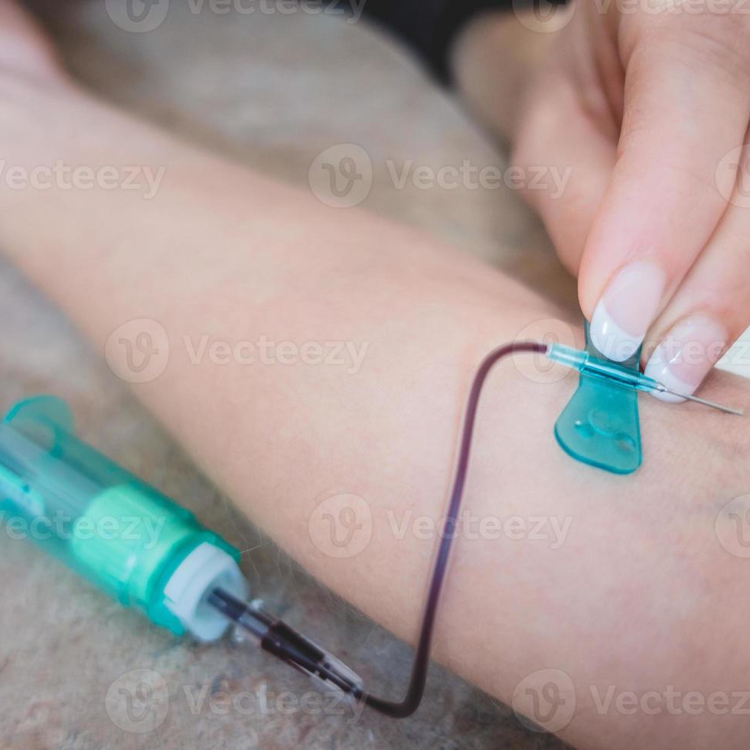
Depth estimate for the needle tip, please. No need to be exact. Answer: 0.16 m.
